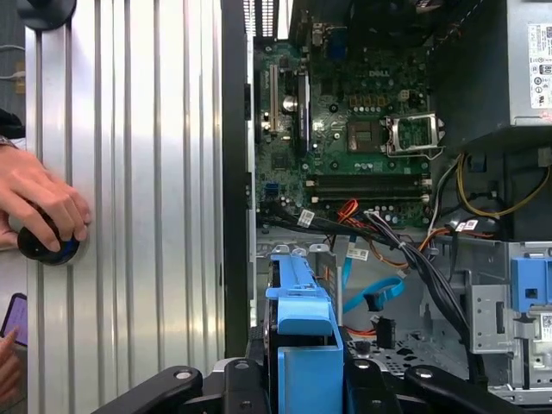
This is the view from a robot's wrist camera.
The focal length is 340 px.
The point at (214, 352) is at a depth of 45.6 cm.
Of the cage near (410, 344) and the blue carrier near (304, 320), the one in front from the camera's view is the blue carrier.
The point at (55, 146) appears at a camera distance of 45.4 cm.
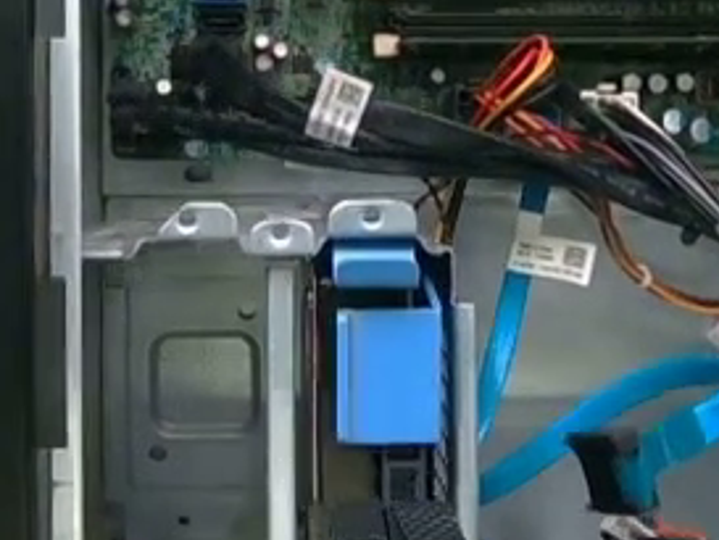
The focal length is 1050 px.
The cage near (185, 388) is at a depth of 36.2 cm.
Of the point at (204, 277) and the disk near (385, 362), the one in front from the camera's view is the disk near (385, 362).
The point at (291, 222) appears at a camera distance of 20.5 cm.
